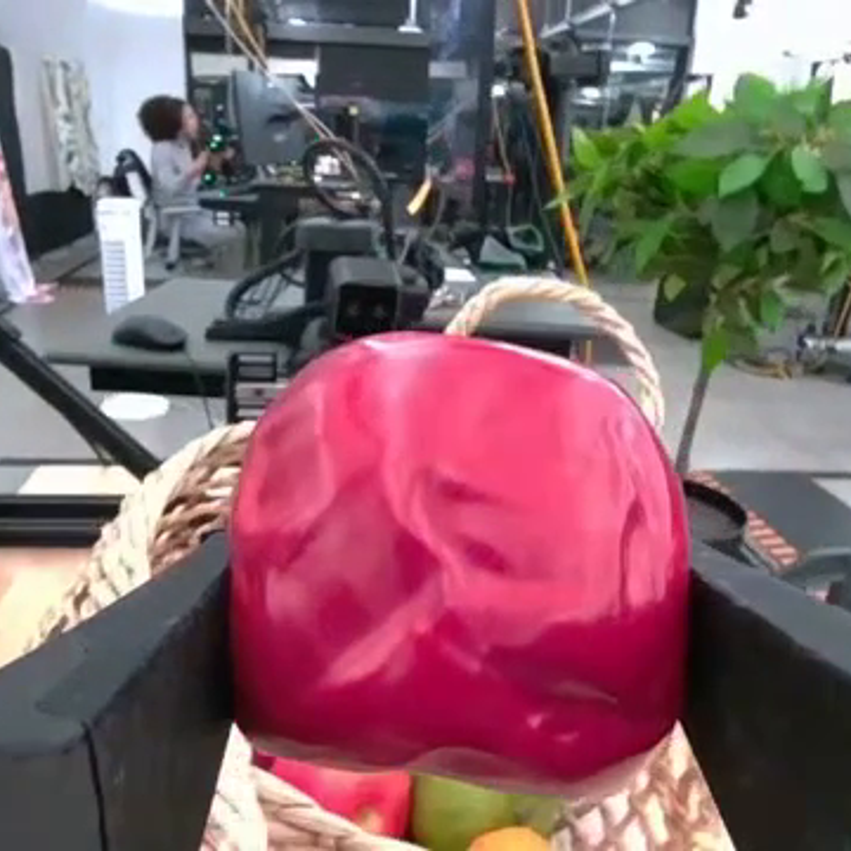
need width of the red fruit seen at <462, 535>
Tell me briefly. Something like 54 mm.
Depth to the red fruit seen at <462, 535>, please. Answer in a sentence. It's 83 mm away.
